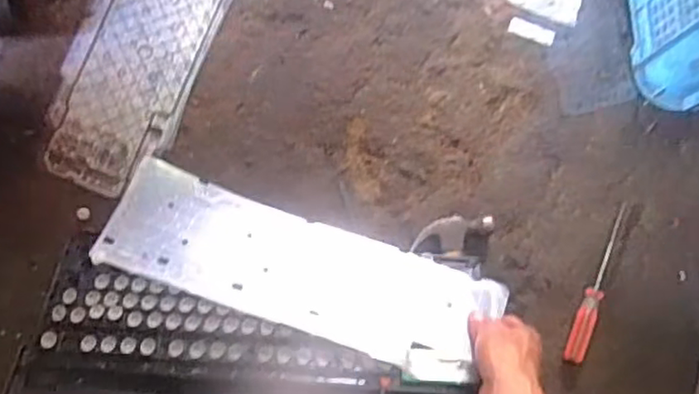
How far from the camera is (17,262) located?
2.281ft

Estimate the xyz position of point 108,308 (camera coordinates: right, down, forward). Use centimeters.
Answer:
(-24.2, 11.2, 64.3)

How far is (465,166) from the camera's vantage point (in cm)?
75.7

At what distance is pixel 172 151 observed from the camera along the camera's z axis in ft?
2.367

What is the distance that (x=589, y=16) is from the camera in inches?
30.83

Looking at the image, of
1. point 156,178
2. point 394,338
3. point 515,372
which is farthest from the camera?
point 156,178

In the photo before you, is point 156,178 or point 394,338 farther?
point 156,178

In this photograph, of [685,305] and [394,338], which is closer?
[394,338]

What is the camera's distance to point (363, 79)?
75.5 centimetres

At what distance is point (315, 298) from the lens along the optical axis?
660 millimetres

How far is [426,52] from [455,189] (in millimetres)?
169

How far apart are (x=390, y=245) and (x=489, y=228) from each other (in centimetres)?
11.5

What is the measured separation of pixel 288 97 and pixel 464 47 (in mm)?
221

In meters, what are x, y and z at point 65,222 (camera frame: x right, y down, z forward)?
(-0.314, 0.028, 0.703)

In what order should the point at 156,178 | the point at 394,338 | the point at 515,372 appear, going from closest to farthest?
the point at 515,372
the point at 394,338
the point at 156,178

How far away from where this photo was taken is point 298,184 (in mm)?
733

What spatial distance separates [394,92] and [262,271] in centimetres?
26.5

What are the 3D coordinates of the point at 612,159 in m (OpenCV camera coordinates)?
(0.319, -0.046, 0.772)

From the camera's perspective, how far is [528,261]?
0.742m

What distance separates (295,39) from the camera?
747mm

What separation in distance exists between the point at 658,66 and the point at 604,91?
65 mm

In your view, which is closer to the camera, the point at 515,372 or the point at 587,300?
the point at 515,372

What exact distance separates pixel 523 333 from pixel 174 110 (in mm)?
446
